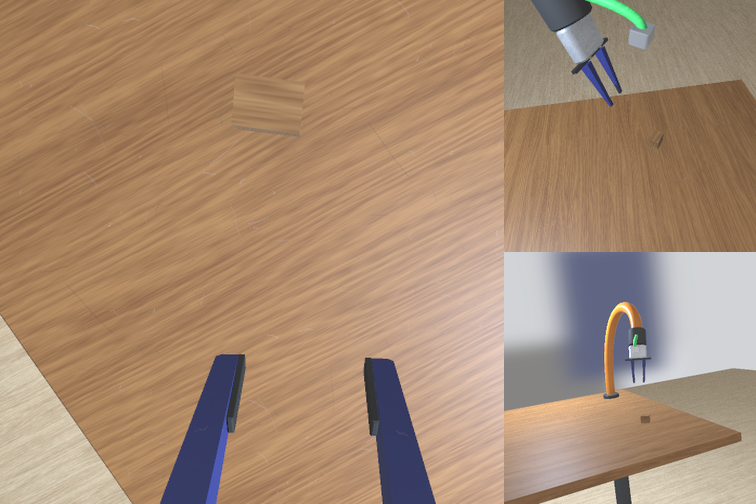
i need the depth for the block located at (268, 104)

23.5 centimetres

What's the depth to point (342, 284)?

27.6 centimetres

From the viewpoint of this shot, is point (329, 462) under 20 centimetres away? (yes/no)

No

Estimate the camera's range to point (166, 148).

27.3 centimetres

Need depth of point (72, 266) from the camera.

28.9 centimetres

